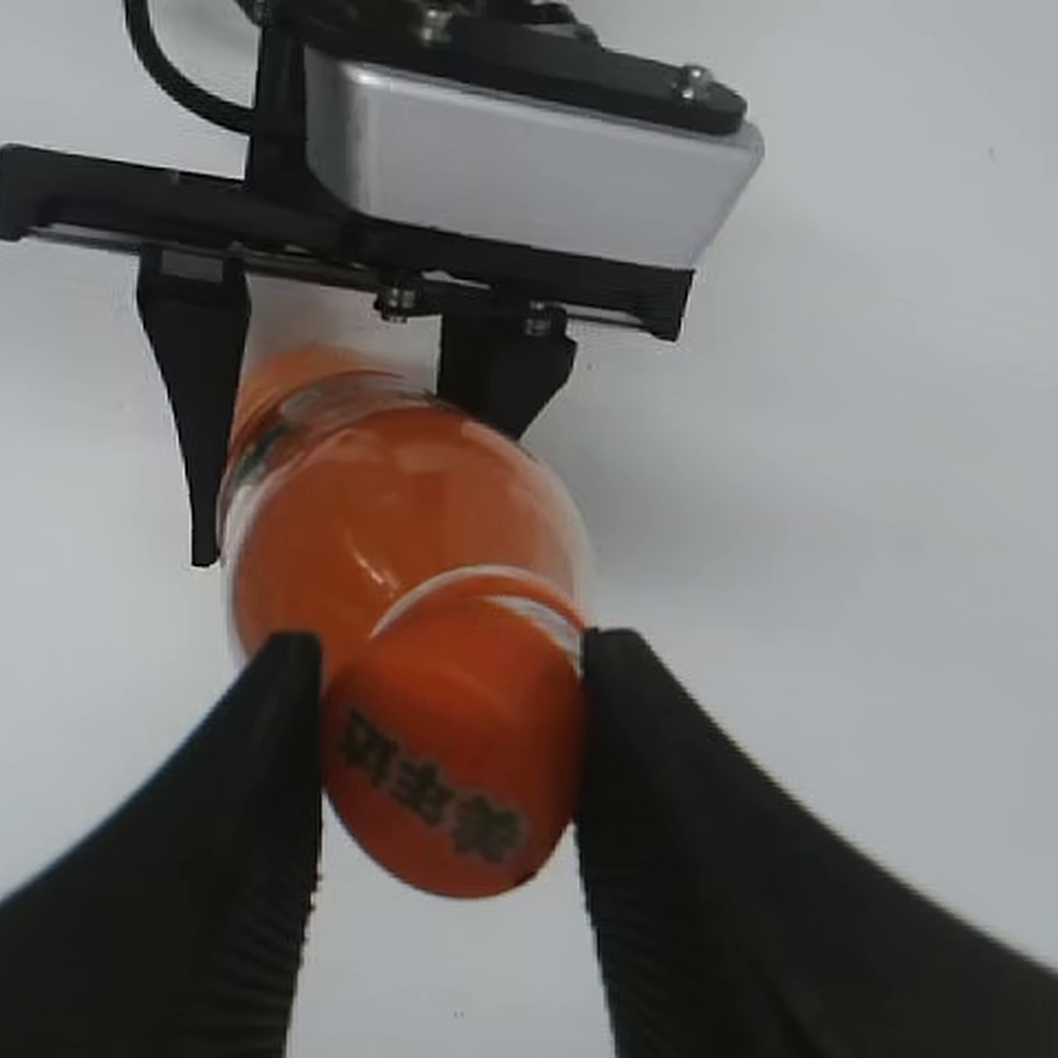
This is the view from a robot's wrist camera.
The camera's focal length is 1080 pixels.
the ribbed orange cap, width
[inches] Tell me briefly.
The estimated width of the ribbed orange cap is 1.0 in.
